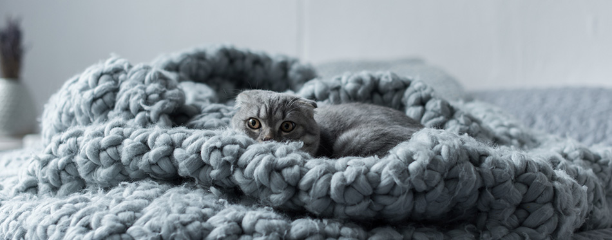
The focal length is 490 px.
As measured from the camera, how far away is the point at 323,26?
2.16 meters

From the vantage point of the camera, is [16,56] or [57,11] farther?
[57,11]

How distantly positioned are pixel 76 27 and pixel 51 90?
340 mm

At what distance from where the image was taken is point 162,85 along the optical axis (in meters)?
0.75

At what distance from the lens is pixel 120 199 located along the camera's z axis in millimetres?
539

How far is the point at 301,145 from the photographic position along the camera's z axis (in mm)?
605

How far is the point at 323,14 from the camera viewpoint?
84.6 inches

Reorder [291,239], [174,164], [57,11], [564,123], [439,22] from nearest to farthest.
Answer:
[291,239]
[174,164]
[564,123]
[439,22]
[57,11]

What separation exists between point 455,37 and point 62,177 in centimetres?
164

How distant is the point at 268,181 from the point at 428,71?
110 cm

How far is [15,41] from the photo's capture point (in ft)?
6.41

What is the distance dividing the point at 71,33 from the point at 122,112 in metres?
1.95

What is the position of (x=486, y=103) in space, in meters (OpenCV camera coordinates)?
(0.44, -0.04, 1.20)

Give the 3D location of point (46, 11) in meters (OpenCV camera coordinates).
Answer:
(-1.27, -0.53, 2.39)

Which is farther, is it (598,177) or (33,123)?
(33,123)

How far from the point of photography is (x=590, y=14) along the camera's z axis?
1595 millimetres

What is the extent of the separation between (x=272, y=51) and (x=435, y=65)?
918 mm

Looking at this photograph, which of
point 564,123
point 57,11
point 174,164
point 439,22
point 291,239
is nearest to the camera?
point 291,239

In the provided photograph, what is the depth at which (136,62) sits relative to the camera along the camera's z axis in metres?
2.36

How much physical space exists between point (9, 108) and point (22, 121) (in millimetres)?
66

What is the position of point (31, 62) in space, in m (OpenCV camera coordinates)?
(-1.36, -0.28, 2.43)

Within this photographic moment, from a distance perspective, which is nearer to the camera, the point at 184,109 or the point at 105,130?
the point at 105,130

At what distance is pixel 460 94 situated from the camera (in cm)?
131
